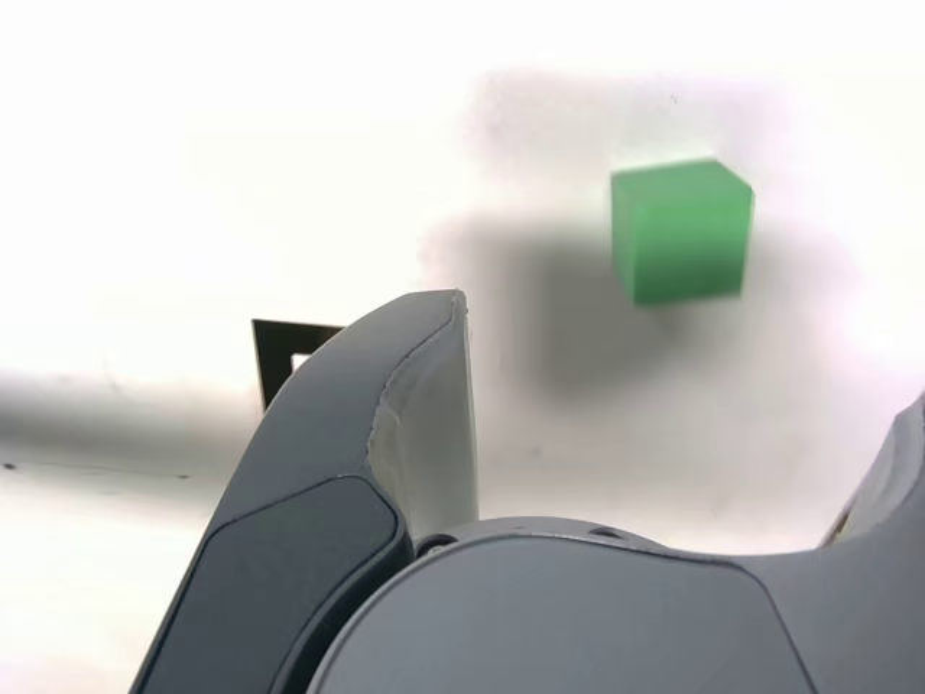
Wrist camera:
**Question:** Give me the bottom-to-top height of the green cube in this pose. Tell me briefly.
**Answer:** Its top is 1.7 inches up.

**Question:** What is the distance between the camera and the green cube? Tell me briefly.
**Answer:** Somewhere near 7.4 inches.

